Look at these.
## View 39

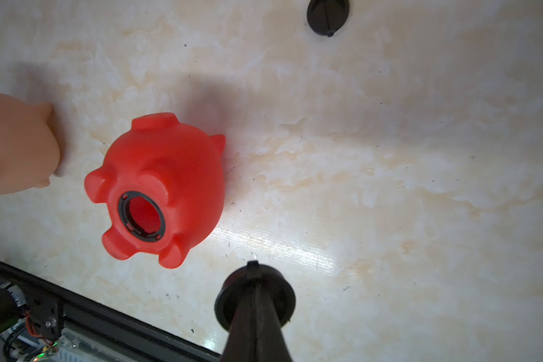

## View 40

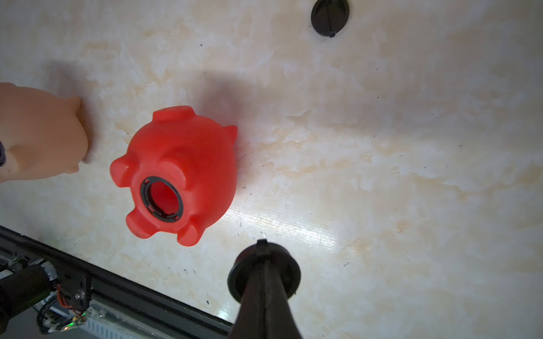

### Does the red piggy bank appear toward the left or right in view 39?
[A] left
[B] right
[A]

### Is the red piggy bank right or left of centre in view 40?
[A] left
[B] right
[A]

